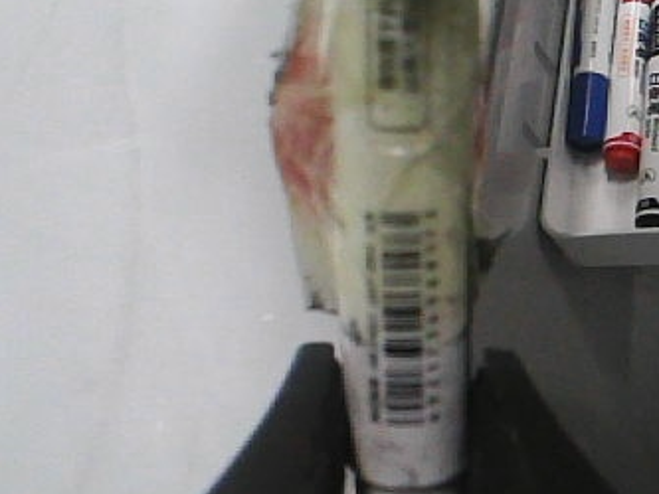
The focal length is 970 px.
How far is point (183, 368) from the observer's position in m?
0.20

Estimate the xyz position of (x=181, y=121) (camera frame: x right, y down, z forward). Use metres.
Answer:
(-0.033, -0.028, 0.221)

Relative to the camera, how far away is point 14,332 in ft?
0.65

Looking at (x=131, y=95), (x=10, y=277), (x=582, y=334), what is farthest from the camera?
(x=582, y=334)

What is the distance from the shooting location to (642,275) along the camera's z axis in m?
0.47

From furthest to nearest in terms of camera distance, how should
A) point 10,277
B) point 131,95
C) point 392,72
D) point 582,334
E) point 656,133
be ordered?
point 582,334 > point 656,133 > point 131,95 > point 10,277 > point 392,72

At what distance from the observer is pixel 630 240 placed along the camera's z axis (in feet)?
1.19

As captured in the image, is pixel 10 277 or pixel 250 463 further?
pixel 10 277

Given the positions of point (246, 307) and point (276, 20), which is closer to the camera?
point (246, 307)

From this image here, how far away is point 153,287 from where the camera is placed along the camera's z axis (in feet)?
0.68

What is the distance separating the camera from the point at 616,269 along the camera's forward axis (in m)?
0.45

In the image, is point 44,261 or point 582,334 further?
point 582,334

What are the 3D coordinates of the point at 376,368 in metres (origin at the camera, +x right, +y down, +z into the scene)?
(0.005, 0.012, 0.097)

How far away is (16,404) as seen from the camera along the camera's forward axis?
19.2 centimetres

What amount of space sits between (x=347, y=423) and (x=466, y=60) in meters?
0.04

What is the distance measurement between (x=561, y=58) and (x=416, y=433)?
347mm

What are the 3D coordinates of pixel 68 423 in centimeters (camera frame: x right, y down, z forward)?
(-4.8, 3.2, 19.3)

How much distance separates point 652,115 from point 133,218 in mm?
250

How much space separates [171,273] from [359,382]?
0.376 ft

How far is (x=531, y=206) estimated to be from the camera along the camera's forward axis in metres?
0.38

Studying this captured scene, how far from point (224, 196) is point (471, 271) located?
0.13 meters

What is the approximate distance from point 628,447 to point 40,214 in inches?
12.48

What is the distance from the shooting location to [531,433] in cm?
9.4
